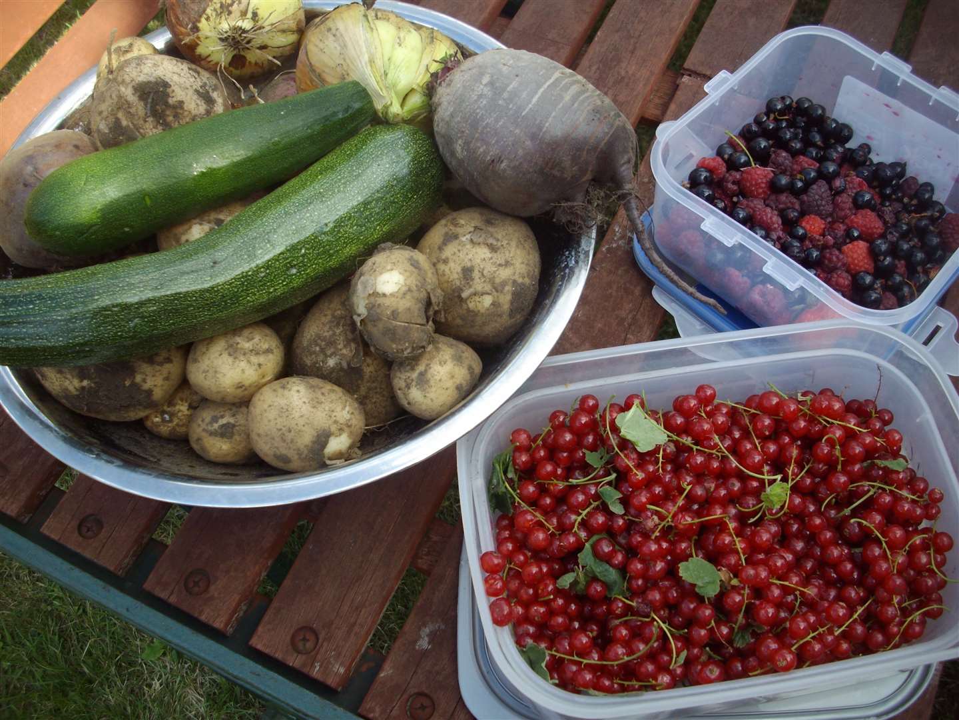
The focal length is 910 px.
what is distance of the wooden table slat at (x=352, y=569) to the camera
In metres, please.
0.570
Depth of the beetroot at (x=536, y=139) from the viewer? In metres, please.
0.514
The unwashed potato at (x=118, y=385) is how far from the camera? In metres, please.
0.523
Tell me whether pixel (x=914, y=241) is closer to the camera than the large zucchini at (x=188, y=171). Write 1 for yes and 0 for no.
0
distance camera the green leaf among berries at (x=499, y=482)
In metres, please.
0.538
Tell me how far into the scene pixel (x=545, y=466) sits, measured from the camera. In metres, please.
0.522
